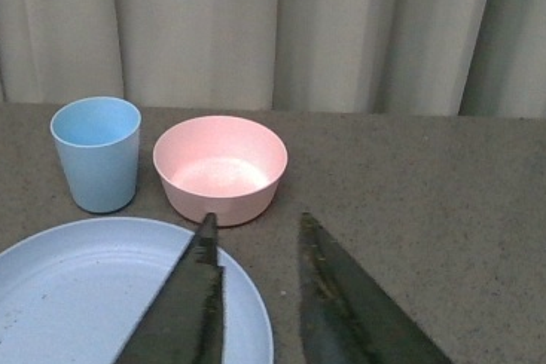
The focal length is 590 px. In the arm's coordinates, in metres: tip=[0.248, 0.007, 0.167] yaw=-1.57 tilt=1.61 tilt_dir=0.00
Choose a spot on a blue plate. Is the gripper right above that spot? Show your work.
Blue plate: pixel (17, 342)
Where the gripper would land: below the picture
Gap right in the picture ≈ -0.137 m
Gap up in the picture ≈ 0.199 m
Picture right, in the arm's axes = (cos(yaw), sin(yaw)) = (cos(-1.57), sin(-1.57)) = (0.001, -1.000)
Picture up, in the arm's axes = (-sin(yaw), cos(yaw)) = (1.000, 0.001)
Move = gap right * picture right + gap up * picture up = -0.137 * (0.001, -1.000) + 0.199 * (1.000, 0.001) = (0.199, 0.137) m
New position = tip + move = (0.248, 0.007) + (0.199, 0.137) = (0.447, 0.144) m
Distance to move = sqrt(0.199^2 + 0.137^2) = 0.242 m
Lined up (within 0.02 m)? 0.242 >= 0.02, so no
